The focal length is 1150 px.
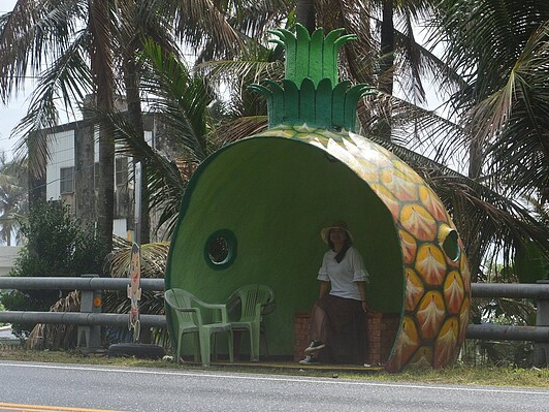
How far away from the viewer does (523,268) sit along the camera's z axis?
16275 millimetres

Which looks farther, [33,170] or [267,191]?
[33,170]

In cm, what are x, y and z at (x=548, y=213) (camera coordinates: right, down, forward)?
(388, 10, 1621)

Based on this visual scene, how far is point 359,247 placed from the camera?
1321cm

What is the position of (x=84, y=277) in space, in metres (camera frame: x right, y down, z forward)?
(-2.20, 0.82, 13.28)

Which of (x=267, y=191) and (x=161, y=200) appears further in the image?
(x=161, y=200)

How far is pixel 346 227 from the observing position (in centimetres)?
1227

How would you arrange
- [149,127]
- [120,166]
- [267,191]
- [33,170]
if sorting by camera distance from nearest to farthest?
[267,191], [33,170], [149,127], [120,166]

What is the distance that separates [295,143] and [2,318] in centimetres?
476

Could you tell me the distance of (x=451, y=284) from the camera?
10.9 metres

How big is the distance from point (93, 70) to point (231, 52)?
2.93m

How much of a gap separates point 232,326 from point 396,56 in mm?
13830

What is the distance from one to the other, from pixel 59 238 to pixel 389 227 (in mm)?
9049

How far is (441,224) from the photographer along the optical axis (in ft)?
36.1

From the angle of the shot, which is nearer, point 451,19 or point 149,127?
point 451,19

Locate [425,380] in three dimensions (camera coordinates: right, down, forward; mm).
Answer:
(1300, 1500, 9846)

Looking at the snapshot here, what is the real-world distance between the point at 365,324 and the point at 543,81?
403 cm

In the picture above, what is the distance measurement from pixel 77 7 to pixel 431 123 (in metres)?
8.60

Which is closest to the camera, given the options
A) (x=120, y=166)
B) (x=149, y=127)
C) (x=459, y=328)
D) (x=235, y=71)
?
(x=459, y=328)

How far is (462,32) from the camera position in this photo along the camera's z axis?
594 inches

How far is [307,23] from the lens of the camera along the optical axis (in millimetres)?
17293

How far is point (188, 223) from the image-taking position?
12550 millimetres

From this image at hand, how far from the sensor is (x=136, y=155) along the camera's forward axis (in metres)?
18.6
